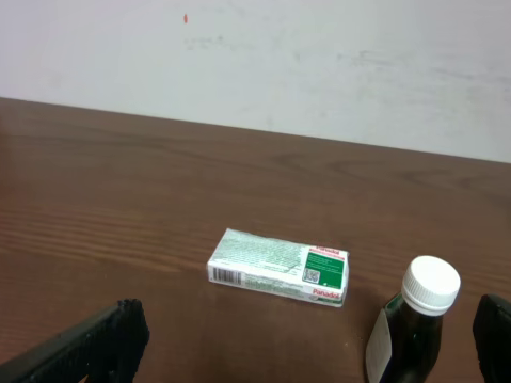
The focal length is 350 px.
Quick check: fingertips to the green-and-white box at [280, 267], along the approach axis, how far in cm? Format: JSON
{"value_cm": 17.4}

How far do I need to slide sideways to line up with the white cap at [431, 283] in cm? Format: JSON Positive means right.
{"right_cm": 7.3}

Looking at the image, how far left or right of the fingertips is the green-and-white box at [280, 267] in cm? Format: JSON Positive means right.
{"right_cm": -2.0}

What distance along the pointing axis separates the jaws from the white cap at [431, 283] in cm? Format: JSON
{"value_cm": 8.2}

